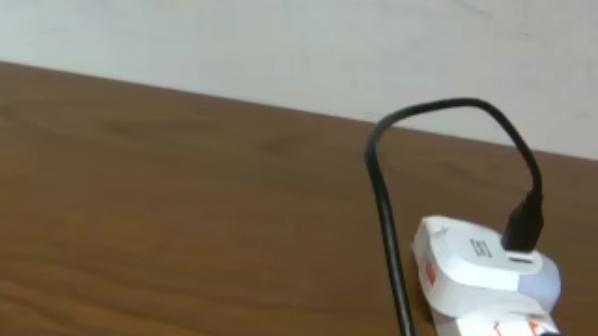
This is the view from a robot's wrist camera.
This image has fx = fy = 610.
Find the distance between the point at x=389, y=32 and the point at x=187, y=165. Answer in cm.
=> 24.5 cm
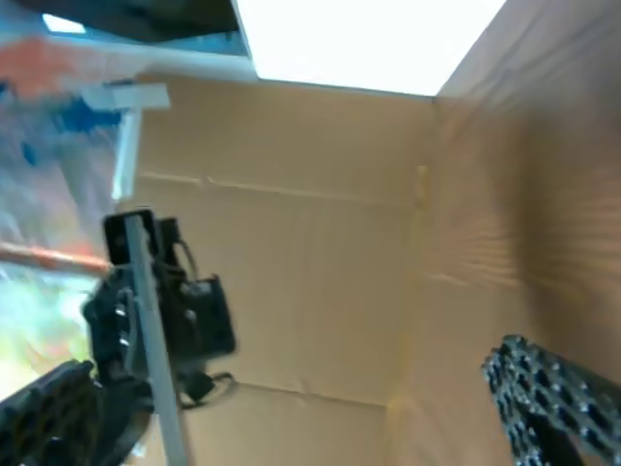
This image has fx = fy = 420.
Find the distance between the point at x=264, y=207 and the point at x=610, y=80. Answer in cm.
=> 59.3 cm
